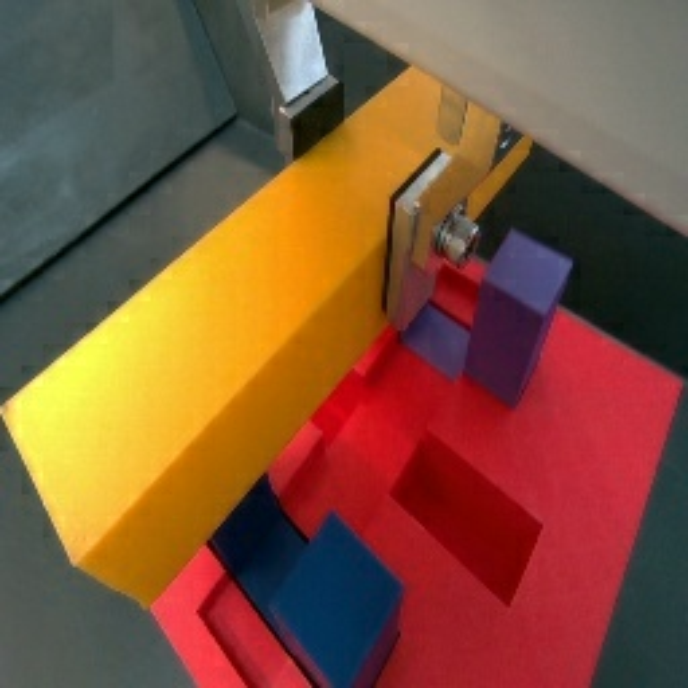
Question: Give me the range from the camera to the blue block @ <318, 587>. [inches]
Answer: Maybe 5.1 in.

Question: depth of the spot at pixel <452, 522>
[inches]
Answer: Looks like 9.2 in.

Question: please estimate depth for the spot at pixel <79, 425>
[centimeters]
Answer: The camera is 8.5 cm from the spot at pixel <79, 425>.

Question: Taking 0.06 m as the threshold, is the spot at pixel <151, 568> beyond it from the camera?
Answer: Yes.

